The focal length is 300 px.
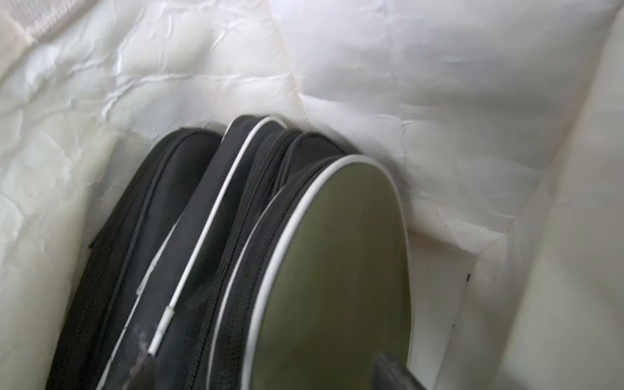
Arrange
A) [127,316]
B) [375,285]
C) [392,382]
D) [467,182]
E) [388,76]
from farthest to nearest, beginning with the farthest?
[467,182] → [375,285] → [388,76] → [127,316] → [392,382]

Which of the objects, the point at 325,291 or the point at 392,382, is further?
the point at 325,291

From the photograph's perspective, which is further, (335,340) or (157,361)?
(335,340)

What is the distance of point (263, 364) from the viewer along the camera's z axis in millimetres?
114

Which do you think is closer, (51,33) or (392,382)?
(392,382)

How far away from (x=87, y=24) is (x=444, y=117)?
0.18 m

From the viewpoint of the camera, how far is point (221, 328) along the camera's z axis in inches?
4.58

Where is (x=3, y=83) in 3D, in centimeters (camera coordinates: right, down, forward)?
(-12.3, -4.2, 10.5)

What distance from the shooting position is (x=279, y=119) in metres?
0.21

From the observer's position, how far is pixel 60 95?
12.6 cm

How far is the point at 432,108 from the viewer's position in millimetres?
175

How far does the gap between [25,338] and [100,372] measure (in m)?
0.04

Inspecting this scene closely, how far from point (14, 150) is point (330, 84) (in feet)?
0.52

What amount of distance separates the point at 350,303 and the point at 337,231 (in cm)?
3.8

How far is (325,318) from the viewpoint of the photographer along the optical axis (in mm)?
146

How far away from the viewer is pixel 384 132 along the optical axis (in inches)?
8.08

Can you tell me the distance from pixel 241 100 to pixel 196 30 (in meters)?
0.05

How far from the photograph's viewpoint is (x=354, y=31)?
5.81 inches

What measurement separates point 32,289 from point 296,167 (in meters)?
0.14

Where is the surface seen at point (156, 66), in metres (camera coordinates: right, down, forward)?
(-0.083, -0.064, 0.152)

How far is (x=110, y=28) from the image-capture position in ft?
0.43

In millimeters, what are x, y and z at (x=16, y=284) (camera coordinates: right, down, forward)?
(-111, 31, 98)

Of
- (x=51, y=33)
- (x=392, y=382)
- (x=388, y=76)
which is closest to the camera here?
(x=392, y=382)
